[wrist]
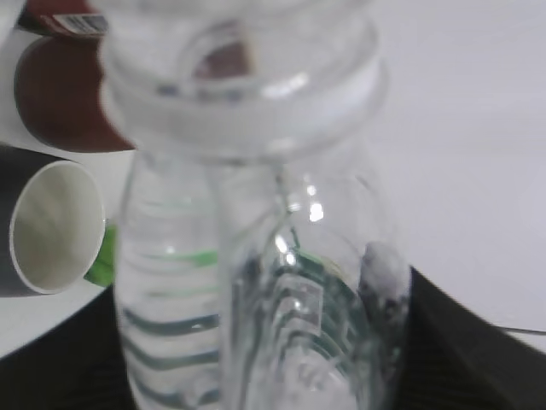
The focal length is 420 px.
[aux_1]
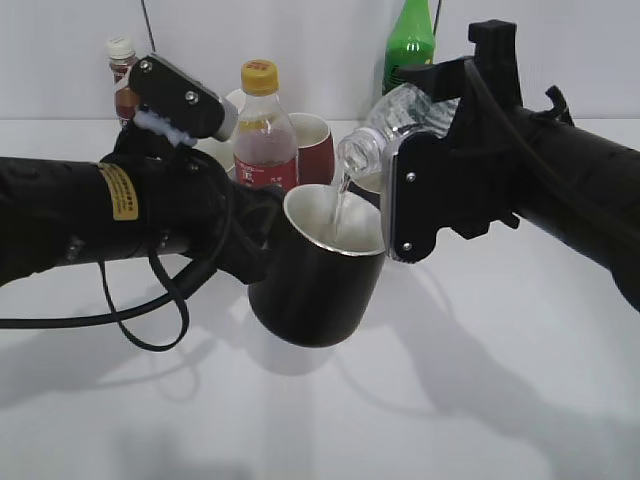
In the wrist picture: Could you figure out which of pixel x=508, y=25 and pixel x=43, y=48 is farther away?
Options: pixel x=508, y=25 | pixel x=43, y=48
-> pixel x=508, y=25
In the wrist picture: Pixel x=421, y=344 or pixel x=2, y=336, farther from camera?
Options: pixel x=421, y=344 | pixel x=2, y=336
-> pixel x=2, y=336
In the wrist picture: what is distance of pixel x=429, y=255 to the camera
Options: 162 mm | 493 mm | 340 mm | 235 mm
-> 493 mm
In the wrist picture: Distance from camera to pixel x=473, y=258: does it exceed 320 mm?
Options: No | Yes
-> Yes
